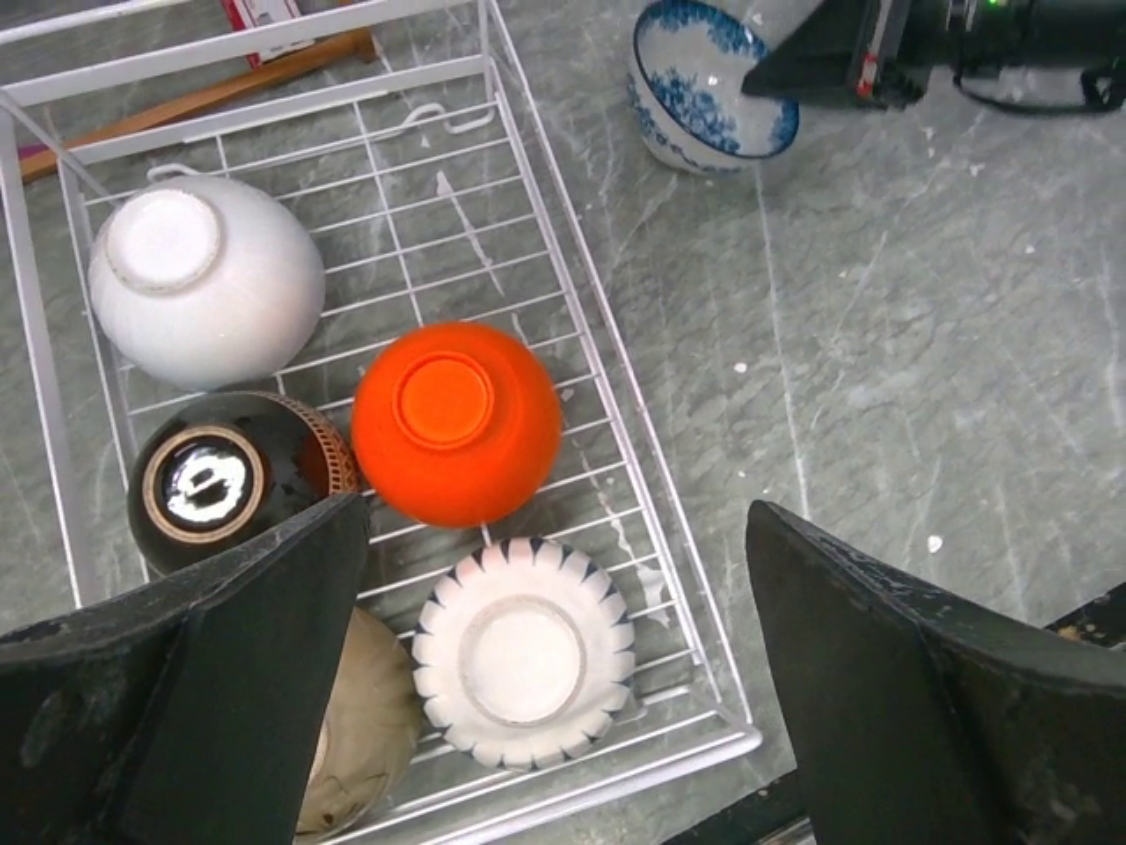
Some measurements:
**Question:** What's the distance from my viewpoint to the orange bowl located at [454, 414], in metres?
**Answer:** Approx. 0.323 metres

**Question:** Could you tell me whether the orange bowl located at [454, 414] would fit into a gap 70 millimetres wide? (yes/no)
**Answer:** No

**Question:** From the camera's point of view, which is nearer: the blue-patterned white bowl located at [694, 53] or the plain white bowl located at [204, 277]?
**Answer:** The plain white bowl

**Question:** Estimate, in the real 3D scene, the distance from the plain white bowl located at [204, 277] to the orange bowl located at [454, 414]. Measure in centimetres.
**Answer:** Approx. 13.7 centimetres

